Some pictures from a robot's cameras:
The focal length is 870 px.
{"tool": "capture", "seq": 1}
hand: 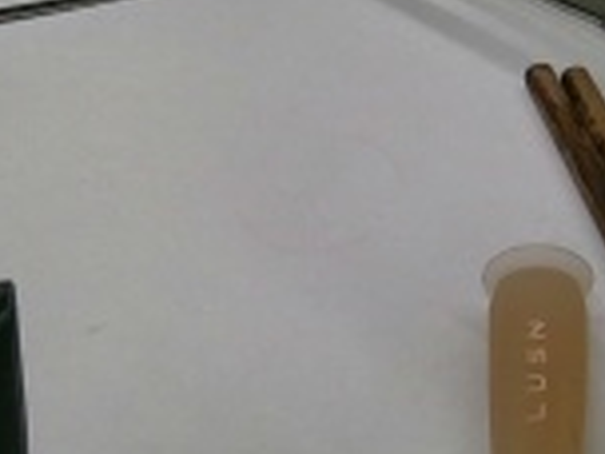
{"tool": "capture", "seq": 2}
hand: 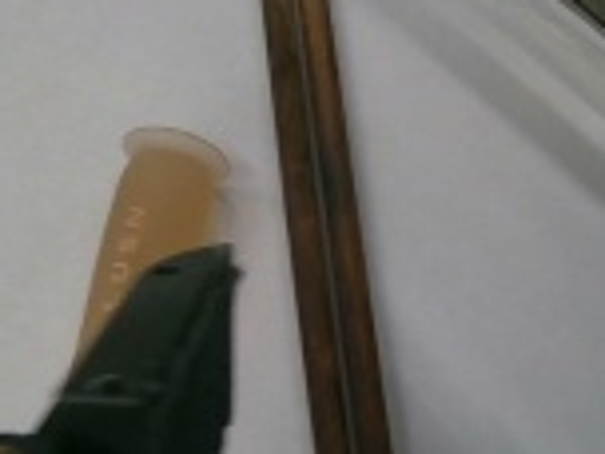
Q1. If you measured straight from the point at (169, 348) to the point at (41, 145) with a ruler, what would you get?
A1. Around 119 millimetres.

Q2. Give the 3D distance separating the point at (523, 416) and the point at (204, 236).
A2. I get 65 millimetres.

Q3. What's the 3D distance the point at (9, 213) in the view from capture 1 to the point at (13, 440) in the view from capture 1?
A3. Roughly 138 millimetres.

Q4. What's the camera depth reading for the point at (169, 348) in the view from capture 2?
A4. Depth: 78 millimetres.

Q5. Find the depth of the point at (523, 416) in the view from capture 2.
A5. The point at (523, 416) in the view from capture 2 sits about 145 millimetres away.

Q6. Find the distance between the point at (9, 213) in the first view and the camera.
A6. The point at (9, 213) in the first view sits about 214 millimetres away.

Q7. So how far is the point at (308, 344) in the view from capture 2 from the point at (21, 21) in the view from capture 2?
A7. My estimate is 106 millimetres.

